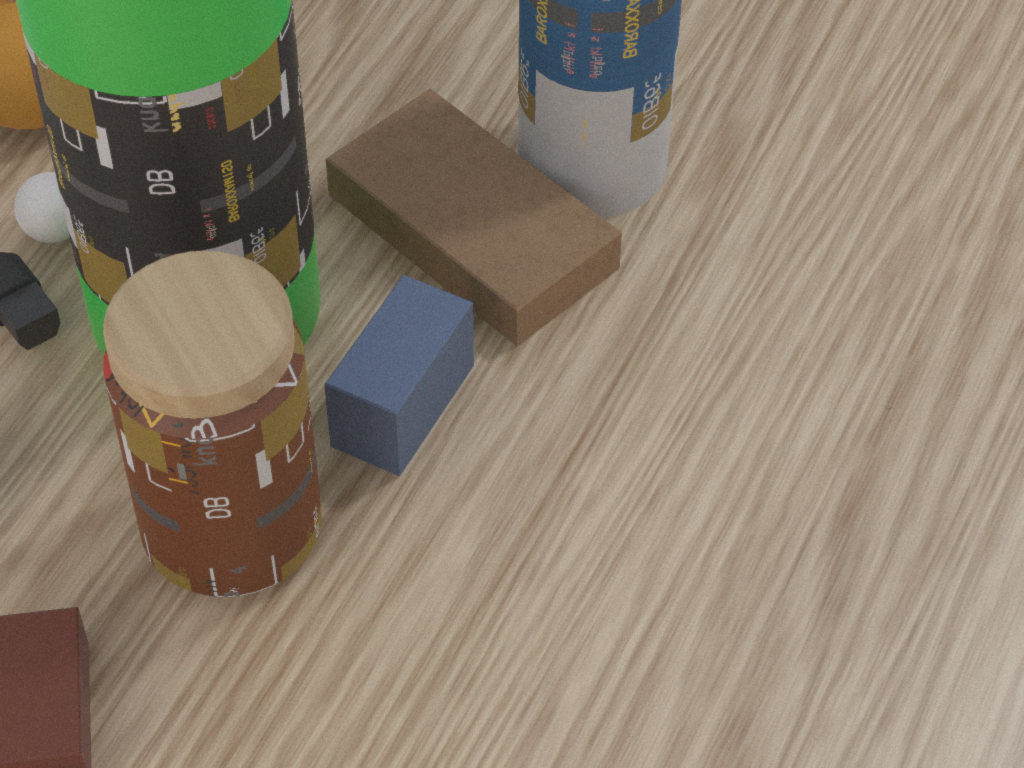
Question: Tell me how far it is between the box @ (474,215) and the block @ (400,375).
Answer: approximately 0.094 m

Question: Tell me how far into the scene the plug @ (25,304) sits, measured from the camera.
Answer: approximately 0.830 m

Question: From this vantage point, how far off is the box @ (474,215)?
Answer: approximately 0.851 m

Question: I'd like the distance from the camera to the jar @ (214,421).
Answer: approximately 0.692 m

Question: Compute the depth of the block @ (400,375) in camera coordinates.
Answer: approximately 0.783 m

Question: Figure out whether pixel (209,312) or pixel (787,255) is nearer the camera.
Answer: pixel (209,312)

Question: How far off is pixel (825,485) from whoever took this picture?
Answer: approximately 0.803 m

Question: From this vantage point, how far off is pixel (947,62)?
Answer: approximately 0.934 m

